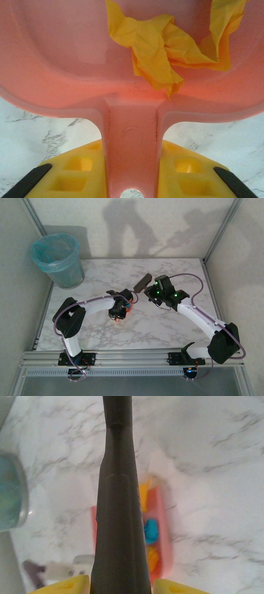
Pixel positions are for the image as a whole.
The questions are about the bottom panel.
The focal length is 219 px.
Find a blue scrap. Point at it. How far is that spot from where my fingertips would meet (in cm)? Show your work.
Where the fingertips would meet: pixel (123, 588), depth ≈ 9.3 cm
Blue scrap: pixel (151, 530), depth ≈ 28.5 cm
Ahead = object depth - fingertip depth = 28.5 - 9.3 = 19.2 cm
Right of the fingertips ≈ 3.8 cm
Down from the fingertips ≈ -0.2 cm
Straight-line distance = √(ahead² + right² + down²) = √(19.2² + 3.8² + (-0.2)²) = 19.6 cm
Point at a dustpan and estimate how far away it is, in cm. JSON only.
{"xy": [163, 536], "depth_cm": 28.1}
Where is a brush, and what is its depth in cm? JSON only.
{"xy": [119, 508], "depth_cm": 9.6}
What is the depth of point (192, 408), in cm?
24.2
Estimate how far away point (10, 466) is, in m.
0.54
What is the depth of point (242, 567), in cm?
22.6
